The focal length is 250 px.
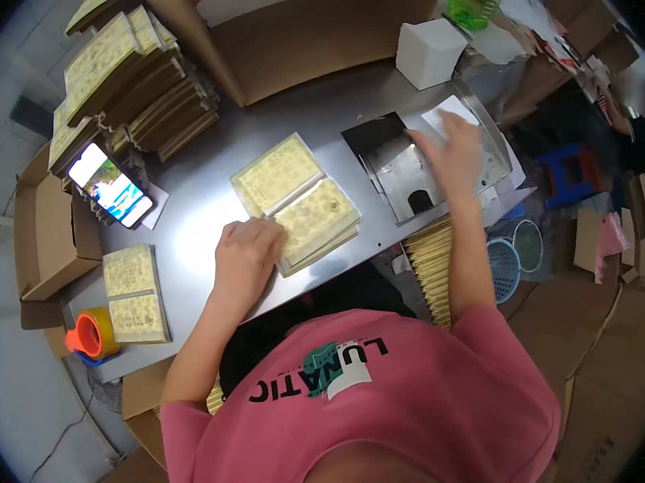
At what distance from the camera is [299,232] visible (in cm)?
34.7

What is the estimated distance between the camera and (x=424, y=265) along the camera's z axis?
1.521 feet

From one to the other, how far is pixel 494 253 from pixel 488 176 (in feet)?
2.81

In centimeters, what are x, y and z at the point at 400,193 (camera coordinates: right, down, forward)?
(17.8, -11.1, 54.2)

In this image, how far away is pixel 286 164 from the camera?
1.121 ft

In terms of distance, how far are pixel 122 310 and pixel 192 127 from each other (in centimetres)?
33.3

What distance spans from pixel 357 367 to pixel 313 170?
0.26m

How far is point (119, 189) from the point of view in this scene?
28.2 cm

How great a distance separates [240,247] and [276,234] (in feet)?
0.19

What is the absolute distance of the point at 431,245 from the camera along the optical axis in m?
0.46

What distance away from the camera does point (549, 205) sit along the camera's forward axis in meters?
1.08

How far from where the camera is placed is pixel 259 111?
388mm

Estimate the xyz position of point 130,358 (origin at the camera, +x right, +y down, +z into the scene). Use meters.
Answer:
(-0.353, 0.217, 0.317)

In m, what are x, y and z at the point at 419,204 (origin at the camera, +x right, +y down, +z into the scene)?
(0.222, -0.084, 0.532)

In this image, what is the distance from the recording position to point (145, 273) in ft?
1.06

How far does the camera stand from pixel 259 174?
33.8cm
